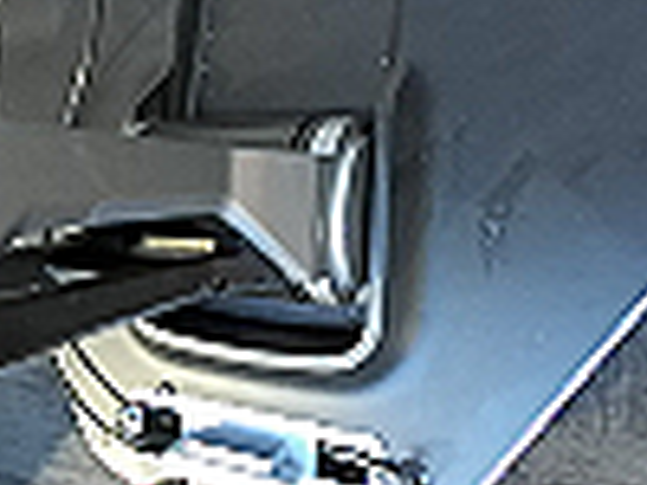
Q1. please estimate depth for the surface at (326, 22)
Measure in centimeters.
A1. 46.5 centimeters

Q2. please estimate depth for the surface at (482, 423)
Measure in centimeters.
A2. 39.7 centimeters

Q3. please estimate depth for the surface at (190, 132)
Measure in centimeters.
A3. 39.2 centimeters

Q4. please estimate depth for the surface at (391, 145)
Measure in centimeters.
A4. 38.5 centimeters

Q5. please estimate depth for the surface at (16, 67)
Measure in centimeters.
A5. 53.8 centimeters

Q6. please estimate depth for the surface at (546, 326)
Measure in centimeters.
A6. 38.3 centimeters

